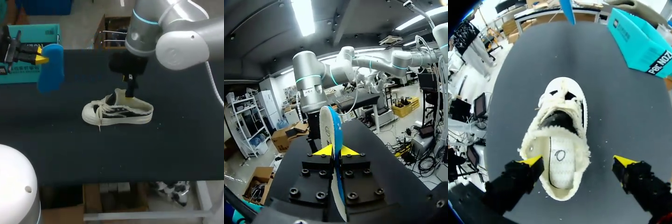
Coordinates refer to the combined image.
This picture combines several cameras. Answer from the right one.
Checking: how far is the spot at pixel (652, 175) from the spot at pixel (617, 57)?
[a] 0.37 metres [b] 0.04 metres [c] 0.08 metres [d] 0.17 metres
a
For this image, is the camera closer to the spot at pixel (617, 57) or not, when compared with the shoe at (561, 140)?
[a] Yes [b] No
b
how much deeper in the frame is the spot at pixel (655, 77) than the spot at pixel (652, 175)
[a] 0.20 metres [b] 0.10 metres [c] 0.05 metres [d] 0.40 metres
a
